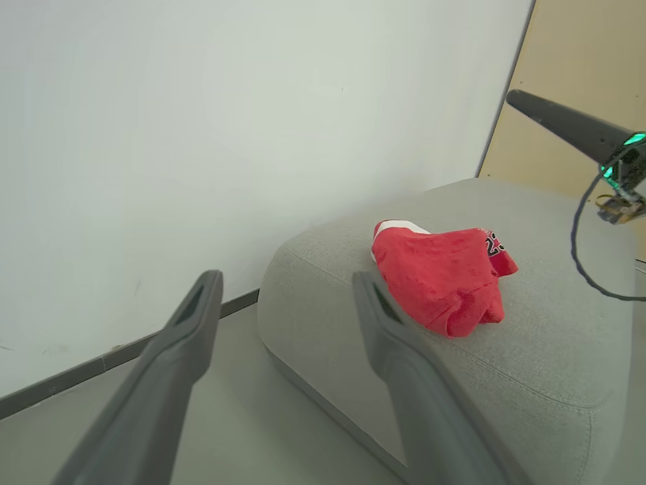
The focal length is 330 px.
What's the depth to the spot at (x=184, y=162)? ~66 cm
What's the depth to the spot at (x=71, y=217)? ~54 cm
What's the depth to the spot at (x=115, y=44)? ~50 cm
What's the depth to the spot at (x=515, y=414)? ~37 cm
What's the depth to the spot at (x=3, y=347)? ~52 cm
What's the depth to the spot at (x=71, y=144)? ~50 cm
